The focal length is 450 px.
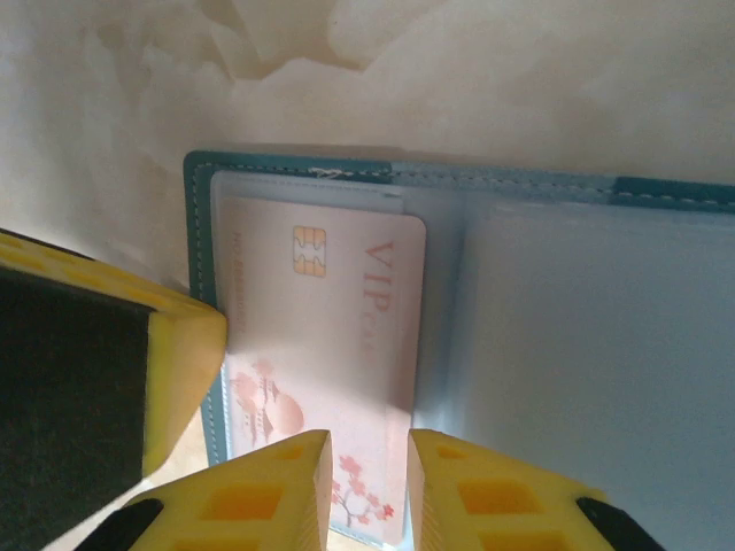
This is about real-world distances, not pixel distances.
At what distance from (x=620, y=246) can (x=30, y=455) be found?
0.109 m

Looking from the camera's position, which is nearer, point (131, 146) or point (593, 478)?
point (593, 478)

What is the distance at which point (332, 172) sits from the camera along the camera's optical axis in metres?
0.103

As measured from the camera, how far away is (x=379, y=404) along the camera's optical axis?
107 millimetres

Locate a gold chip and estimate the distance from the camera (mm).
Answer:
[308,253], 106 mm

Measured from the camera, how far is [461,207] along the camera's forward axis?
9.2 cm

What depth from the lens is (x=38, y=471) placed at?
74mm

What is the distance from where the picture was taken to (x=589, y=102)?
81 mm

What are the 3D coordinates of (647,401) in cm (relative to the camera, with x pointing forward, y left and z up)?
(9.0, -5.6, -2.4)

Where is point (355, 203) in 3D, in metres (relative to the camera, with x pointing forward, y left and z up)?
(0.099, 0.003, 0.017)

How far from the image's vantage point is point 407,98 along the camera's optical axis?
0.306 feet

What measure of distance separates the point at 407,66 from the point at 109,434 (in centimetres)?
9.1

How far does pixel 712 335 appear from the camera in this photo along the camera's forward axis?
0.082 m

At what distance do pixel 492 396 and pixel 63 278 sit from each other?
86mm

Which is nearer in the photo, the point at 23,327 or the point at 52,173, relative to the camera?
the point at 23,327

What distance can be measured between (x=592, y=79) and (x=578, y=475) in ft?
0.263

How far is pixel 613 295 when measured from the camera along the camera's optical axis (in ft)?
0.286

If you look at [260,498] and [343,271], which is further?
[343,271]
